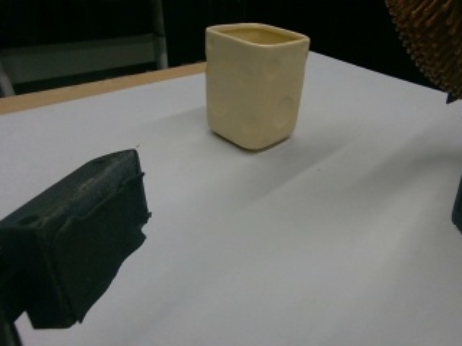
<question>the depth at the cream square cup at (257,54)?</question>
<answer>It's roughly 0.269 meters from the lens.</answer>
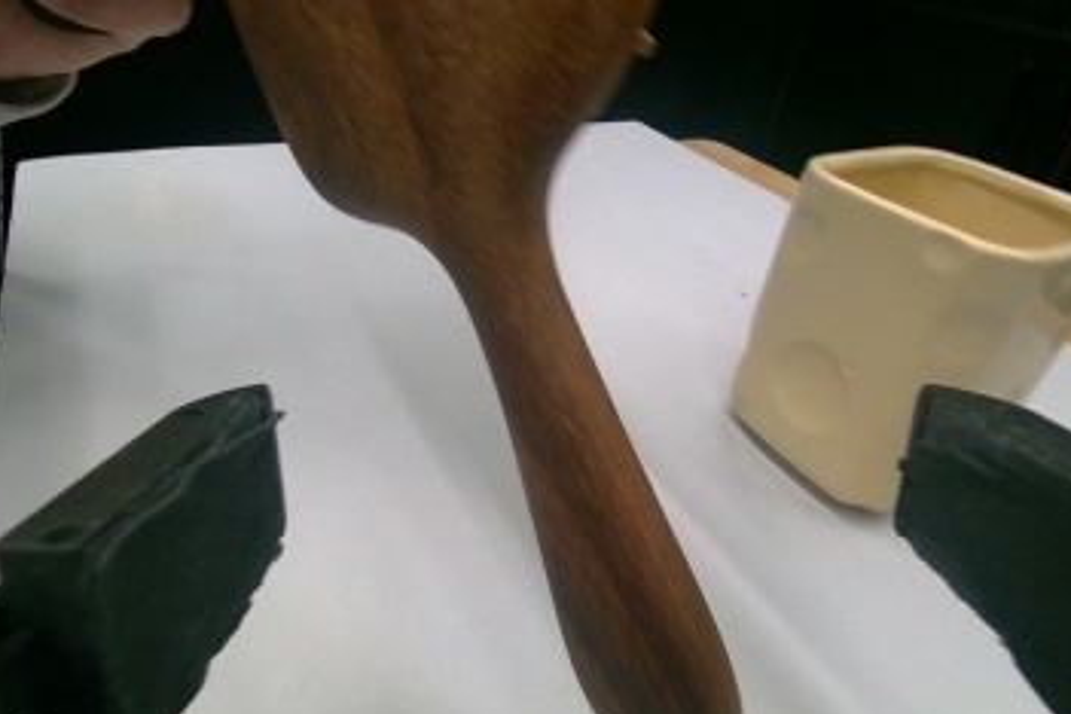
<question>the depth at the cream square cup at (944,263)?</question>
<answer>It's roughly 0.186 meters from the lens.</answer>
